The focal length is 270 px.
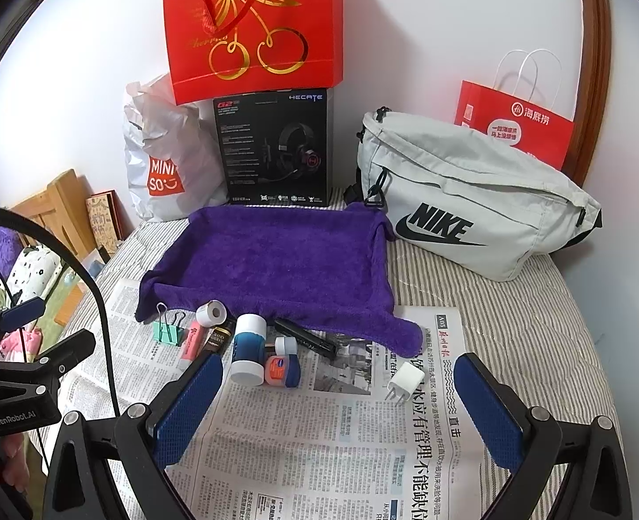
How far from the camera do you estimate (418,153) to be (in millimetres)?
368

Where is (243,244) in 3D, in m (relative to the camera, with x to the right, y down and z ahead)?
(-0.129, -0.027, 0.447)

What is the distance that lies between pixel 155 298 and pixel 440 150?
1.553 ft

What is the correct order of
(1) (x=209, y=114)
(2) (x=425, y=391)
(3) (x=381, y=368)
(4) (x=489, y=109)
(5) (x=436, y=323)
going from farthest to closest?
(1) (x=209, y=114) > (4) (x=489, y=109) > (5) (x=436, y=323) > (3) (x=381, y=368) > (2) (x=425, y=391)

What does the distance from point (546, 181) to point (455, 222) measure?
0.519ft

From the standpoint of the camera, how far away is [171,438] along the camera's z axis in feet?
0.198

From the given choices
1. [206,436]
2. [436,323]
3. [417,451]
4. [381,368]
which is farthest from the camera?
[436,323]

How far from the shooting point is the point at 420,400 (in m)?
0.242

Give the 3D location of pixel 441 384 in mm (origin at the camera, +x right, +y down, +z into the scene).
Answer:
(131, 134, 251)

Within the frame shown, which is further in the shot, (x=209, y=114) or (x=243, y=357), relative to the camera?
(x=209, y=114)

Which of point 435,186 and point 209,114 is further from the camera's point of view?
point 209,114

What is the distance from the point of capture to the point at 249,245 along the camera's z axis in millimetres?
444

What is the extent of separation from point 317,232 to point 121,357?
14.49 inches

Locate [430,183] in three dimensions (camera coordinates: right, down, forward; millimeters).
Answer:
(162, -114, 365)

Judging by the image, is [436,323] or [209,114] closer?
[436,323]

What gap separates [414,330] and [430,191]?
207mm

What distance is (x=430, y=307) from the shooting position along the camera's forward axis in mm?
331

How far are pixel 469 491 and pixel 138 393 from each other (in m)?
0.377

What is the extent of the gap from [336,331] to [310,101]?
36.2 cm

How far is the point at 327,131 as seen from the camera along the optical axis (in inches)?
17.33

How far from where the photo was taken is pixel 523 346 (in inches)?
10.76

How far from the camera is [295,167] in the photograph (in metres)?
0.488

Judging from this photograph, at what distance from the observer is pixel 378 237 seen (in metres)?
0.400
